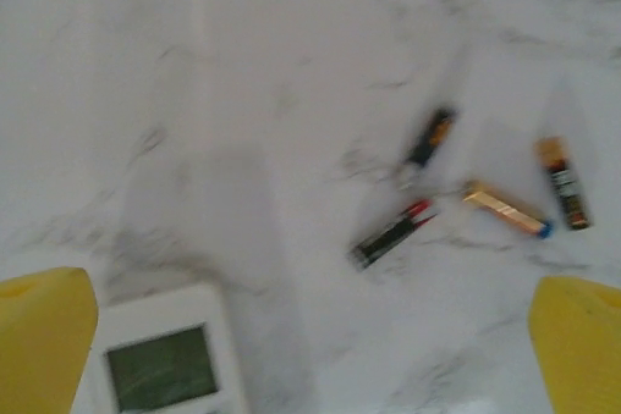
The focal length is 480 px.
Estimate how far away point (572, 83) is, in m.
0.226
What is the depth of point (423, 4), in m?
0.219
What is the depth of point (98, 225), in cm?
19.3
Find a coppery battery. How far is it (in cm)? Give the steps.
Pixel: (550, 149)
Edge pixels: (546, 138), (583, 229)
Size in pixels = sqrt((583 - 546)**2 + (229 - 138)**2) = 98 px
Physical size ~ 4.3 cm
Distance from the camera = focal length * physical size / size in pixels = 480 * 4.3 / 98 = 21.1 cm
